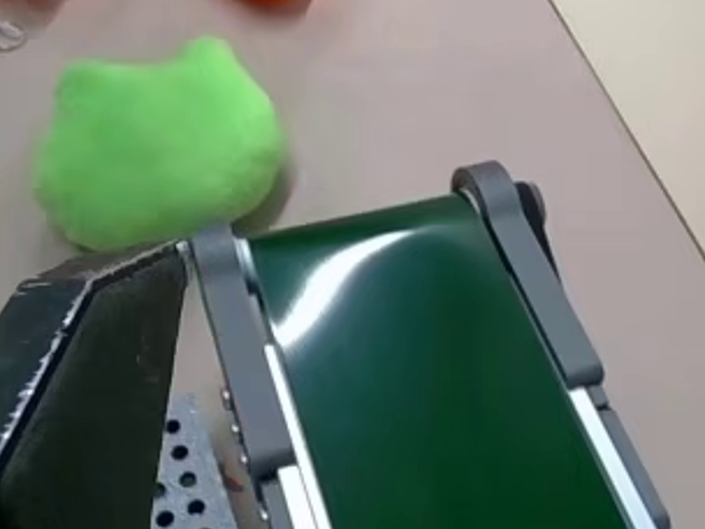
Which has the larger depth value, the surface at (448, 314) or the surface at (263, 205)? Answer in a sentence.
The surface at (263, 205) is the farther one.
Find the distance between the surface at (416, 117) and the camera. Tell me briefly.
Somewhere near 0.422 m.
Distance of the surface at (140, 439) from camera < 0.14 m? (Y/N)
Y
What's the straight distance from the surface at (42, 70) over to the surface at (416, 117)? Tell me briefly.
0.172 m or so.
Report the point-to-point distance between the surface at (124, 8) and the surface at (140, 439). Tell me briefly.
Estimated: 0.403 m.
